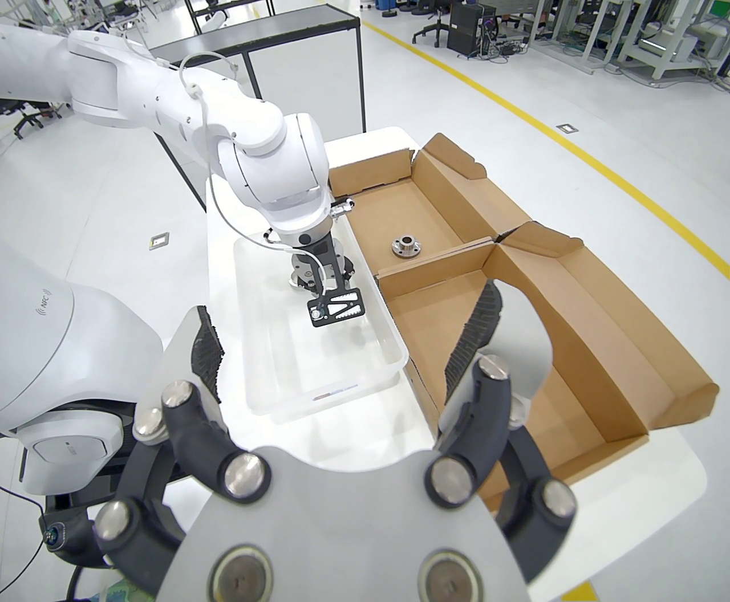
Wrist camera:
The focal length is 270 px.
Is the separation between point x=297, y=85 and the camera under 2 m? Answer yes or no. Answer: Yes
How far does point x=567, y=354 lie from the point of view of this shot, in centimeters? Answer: I'd say 36.5 cm.
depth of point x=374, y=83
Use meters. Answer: Its depth is about 2.709 m.
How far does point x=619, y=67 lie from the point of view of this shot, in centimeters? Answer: It's roughly 245.6 cm from the lens.
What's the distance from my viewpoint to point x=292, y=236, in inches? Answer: It's roughly 13.3 in from the lens.
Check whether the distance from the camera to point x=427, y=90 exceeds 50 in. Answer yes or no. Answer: Yes
